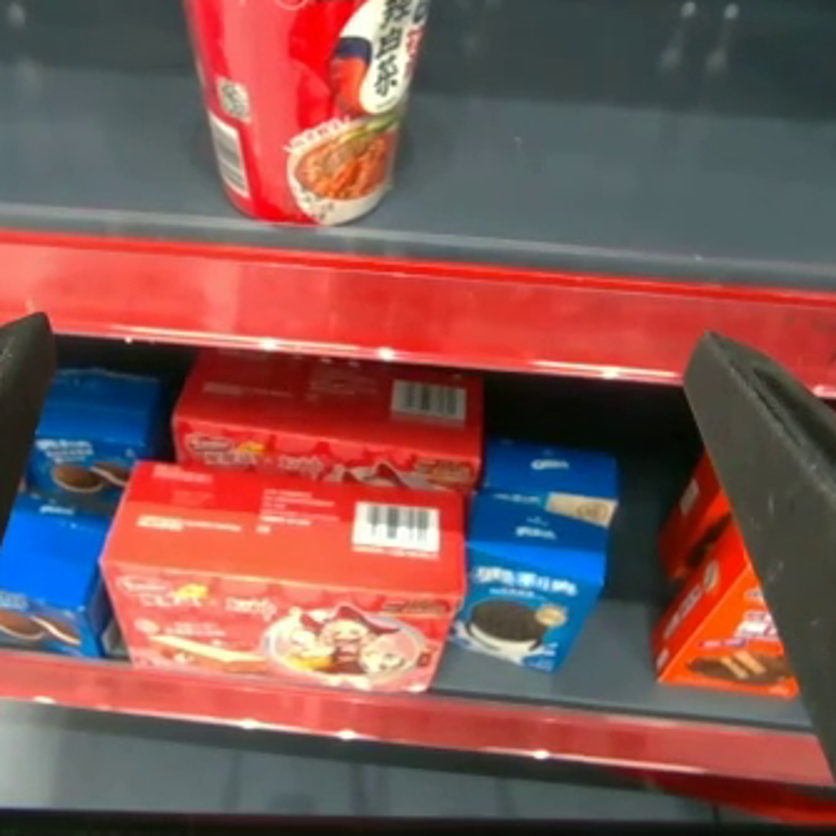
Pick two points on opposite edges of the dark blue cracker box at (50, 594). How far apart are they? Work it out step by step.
Physical span ≈ 11.3 cm
Edges: (42, 650), (65, 507)
Span in pixels = √((65 − 42)² + (650 − 507)²) = 145 px
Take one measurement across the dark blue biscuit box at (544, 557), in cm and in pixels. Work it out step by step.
Physical span ≈ 9.6 cm
Edges: (467, 545), (605, 568)
Span in pixels = √((605 − 467)² + (568 − 545)²) = 140 px
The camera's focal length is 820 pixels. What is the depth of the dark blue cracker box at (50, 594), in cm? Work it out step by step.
Depth = focal length × physical span / span in pixels = 820 × 11.3 / 145 = 63.9 cm
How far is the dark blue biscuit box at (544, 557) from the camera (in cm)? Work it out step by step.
Depth = focal length × physical span / span in pixels = 820 × 9.6 / 140 = 56.2 cm
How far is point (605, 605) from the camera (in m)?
0.686
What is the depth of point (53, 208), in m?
0.333
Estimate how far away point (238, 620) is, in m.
0.569
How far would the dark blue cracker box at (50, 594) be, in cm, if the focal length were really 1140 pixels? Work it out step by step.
Depth = focal length × physical span / span in pixels = 1140 × 11.3 / 145 = 88.8 cm
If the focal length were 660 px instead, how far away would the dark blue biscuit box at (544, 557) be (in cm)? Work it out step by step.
Depth = focal length × physical span / span in pixels = 660 × 9.6 / 140 = 45.3 cm
